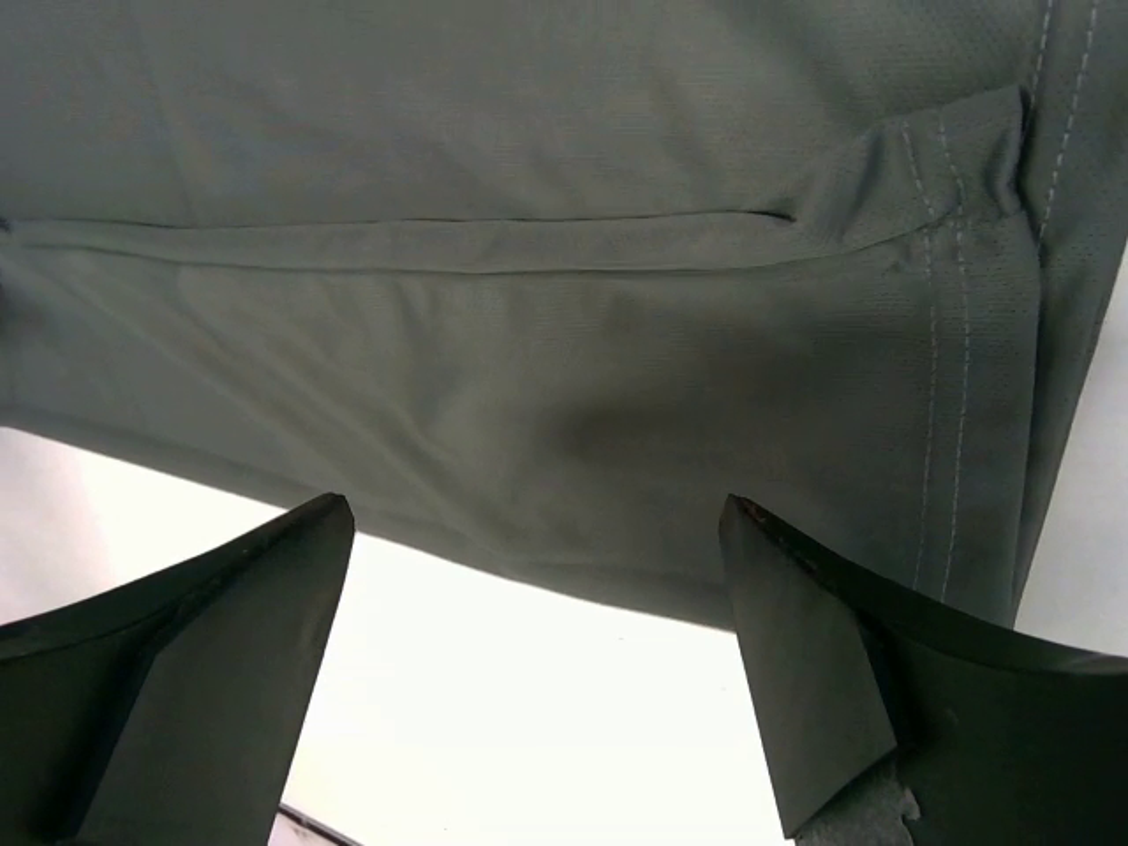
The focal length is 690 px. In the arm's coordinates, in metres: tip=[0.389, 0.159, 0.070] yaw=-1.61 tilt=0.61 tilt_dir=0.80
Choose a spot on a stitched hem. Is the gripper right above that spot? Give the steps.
Stitched hem: at (963, 353)
Going straight down, the gripper lands at: (635, 409)
Gap right in the picture ≈ 0.075 m
Gap up in the picture ≈ 0.031 m
Picture right, in the arm's axes = (cos(yaw), sin(yaw)) = (cos(-1.61), sin(-1.61)) = (-0.039, -0.999)
Picture up, in the arm's axes = (-sin(yaw), cos(yaw)) = (0.999, -0.039)
Move = gap right × picture right + gap up × picture up = 0.075 × (-0.039, -0.999) + 0.031 × (0.999, -0.039) = (0.028, -0.076) m
New position = tip + move = (0.389, 0.159) + (0.028, -0.076) = (0.417, 0.083) m
Distance to move = √(0.028² + (-0.076)²) = 0.081 m
Lined up (within 0.02 m)? 0.081 ≥ 0.02, so no
